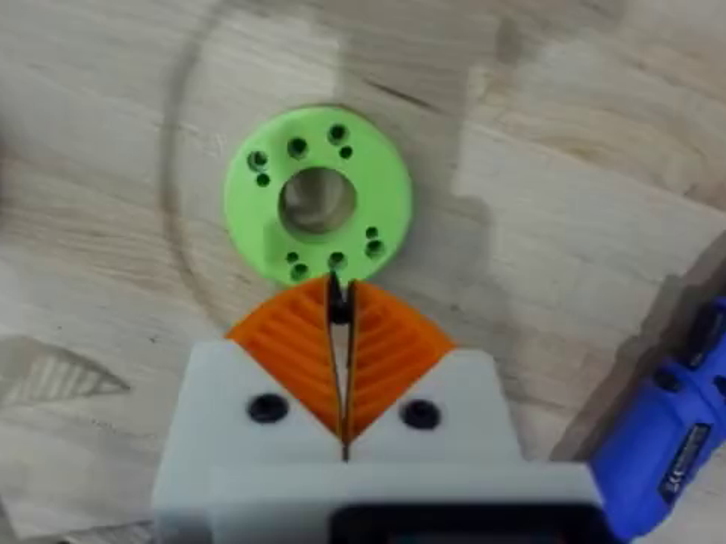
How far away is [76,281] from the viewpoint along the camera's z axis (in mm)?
282

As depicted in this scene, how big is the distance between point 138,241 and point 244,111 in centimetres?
8.6

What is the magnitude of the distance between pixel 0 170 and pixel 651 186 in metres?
0.321

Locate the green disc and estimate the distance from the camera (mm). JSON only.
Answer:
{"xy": [318, 195], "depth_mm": 271}

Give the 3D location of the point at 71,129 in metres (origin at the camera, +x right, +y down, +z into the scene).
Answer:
(-0.138, -0.068, 0.254)

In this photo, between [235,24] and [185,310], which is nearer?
[235,24]

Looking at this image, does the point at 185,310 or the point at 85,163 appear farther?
the point at 185,310

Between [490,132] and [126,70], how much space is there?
173 millimetres

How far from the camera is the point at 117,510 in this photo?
339 mm

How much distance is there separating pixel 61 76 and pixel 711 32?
0.298m

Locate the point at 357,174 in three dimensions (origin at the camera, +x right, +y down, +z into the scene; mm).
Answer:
(-3, -45, 252)

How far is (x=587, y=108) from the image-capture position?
26.9cm

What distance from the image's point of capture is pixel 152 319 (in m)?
0.293

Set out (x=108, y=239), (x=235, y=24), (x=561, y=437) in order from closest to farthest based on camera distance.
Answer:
1. (x=235, y=24)
2. (x=108, y=239)
3. (x=561, y=437)

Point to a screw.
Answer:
(338, 298)

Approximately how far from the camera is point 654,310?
0.312 meters

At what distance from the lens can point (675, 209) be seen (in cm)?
29.1

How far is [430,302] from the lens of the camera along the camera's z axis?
30.1 centimetres

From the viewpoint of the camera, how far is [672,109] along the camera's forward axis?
0.272 meters
